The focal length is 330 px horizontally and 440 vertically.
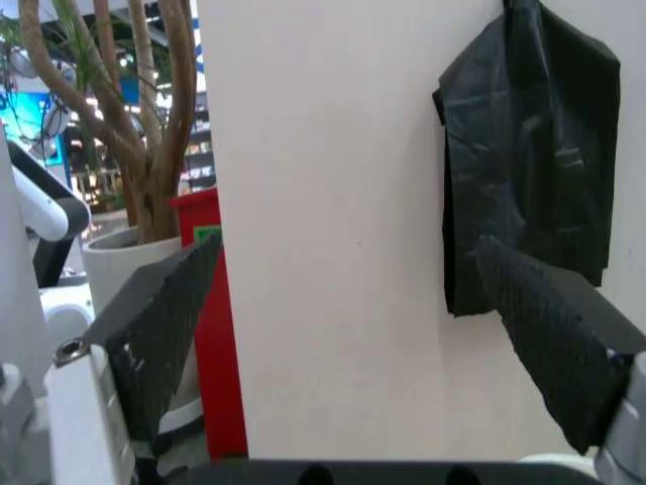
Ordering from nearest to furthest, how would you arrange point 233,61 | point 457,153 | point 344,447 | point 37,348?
point 457,153 → point 233,61 → point 344,447 → point 37,348

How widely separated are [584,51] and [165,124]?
3.398ft

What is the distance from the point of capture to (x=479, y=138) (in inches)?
20.54

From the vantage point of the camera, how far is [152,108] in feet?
3.321

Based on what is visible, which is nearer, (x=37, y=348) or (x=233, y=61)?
(x=233, y=61)

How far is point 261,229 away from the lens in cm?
65.2

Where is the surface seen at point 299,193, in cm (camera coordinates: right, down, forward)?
(-4.1, -7.7, 63.3)

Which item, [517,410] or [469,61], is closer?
[469,61]

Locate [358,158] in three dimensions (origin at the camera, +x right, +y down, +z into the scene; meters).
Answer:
(0.072, -0.124, 0.613)

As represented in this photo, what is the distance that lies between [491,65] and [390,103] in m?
0.165

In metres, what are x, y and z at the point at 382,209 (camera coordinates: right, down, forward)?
(0.117, -0.053, 0.625)

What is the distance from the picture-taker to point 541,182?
1.812 feet

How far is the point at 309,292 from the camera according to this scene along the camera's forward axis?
2.181ft

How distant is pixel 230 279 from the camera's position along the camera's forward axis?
0.672 metres

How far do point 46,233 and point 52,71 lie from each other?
95.7 centimetres

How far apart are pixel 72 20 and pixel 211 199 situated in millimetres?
576

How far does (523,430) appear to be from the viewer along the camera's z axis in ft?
2.221

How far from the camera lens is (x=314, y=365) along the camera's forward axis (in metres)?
0.690

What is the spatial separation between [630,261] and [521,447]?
0.342 m

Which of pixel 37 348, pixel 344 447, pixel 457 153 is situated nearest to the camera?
pixel 457 153

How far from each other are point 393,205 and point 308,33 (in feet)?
0.920

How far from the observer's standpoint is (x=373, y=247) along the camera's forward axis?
63.8 centimetres
